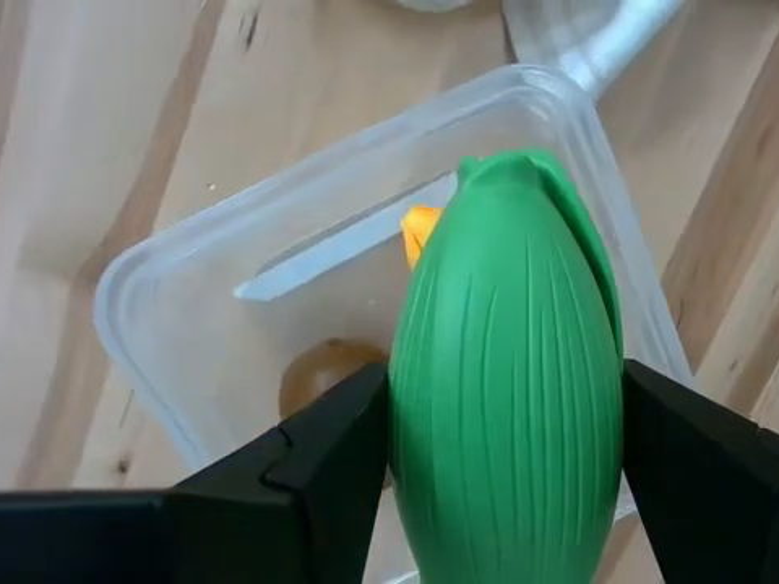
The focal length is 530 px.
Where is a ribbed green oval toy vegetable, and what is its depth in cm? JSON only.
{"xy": [508, 338], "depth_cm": 8.8}
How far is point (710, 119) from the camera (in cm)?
24.9
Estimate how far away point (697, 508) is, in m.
0.07
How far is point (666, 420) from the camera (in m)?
0.08
